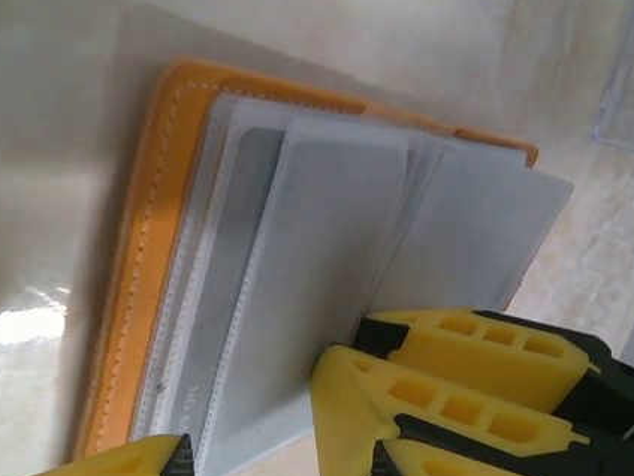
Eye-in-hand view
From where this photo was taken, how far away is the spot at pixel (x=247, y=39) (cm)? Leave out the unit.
11.3
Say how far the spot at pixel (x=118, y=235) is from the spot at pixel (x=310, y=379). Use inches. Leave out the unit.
3.1
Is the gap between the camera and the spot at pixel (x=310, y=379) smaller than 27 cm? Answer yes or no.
Yes.
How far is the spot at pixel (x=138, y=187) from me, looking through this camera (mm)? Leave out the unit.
101
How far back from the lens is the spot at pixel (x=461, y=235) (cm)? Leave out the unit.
19.4
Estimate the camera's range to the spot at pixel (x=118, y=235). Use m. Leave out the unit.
0.106
